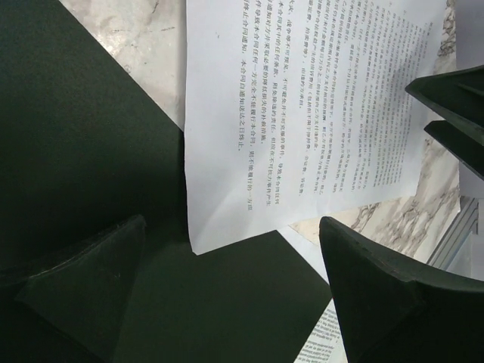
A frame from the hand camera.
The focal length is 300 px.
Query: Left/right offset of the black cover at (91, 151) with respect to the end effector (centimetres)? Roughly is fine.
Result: left by 6 centimeters
